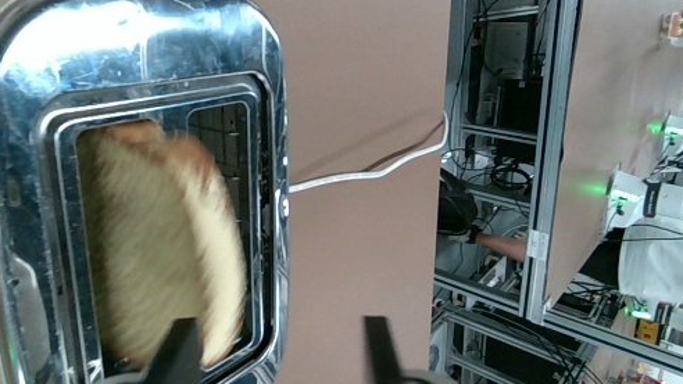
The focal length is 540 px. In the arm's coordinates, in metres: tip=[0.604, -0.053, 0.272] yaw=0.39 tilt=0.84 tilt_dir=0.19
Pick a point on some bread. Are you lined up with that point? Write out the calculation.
Bread: pixel (161, 257)
Where the gripper would land, going straight down: (150, 268)
Error right in the image ~ 0.004 m
Error up in the image ~ 0.005 m
Image right, in the arm's axes = (cos(yaw), sin(yaw)) = (cos(0.39), sin(0.39)) = (0.925, 0.380)
Image up, in the arm's axes = (-sin(yaw), cos(yaw)) = (-0.380, 0.925)
Move = error right * image right + error up * image up = 0.004 * (0.925, 0.380) + 0.005 * (-0.380, 0.925) = (0.002, 0.006) m
New position = tip + move = (0.604, -0.053) + (0.002, 0.006) = (0.606, -0.047) m
Distance to move = sqrt(0.002**2 + 0.006**2) = 0.006 m
Lined up (within 0.02 m)? 0.006 < 0.02, so yes
